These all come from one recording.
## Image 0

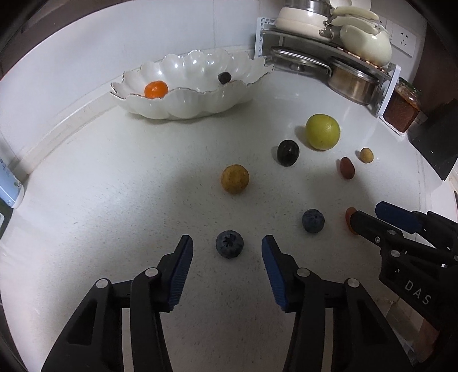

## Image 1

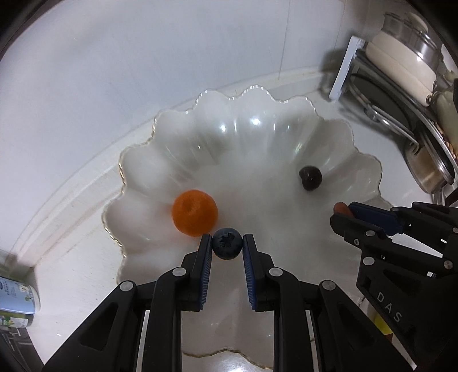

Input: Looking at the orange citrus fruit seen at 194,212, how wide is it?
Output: 4.7 cm
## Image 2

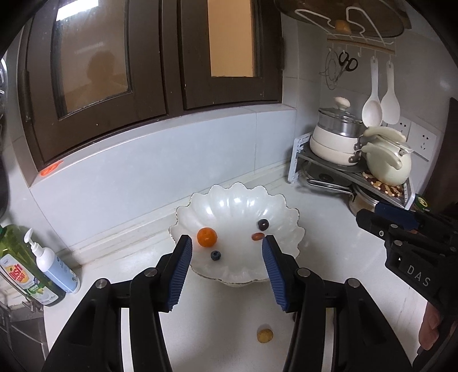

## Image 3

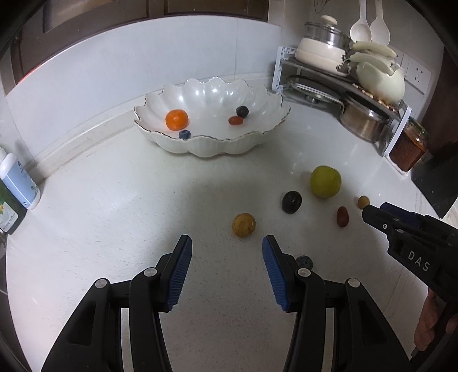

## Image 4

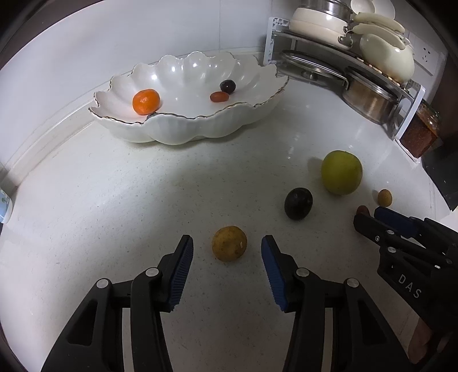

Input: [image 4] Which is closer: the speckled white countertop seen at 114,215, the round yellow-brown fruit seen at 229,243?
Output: the round yellow-brown fruit
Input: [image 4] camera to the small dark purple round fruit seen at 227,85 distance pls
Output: 25.7 cm
